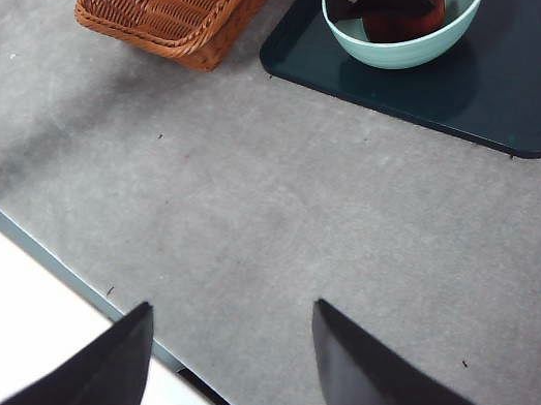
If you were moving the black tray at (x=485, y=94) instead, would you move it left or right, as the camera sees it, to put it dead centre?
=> left
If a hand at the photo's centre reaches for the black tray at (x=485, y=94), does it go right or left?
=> right
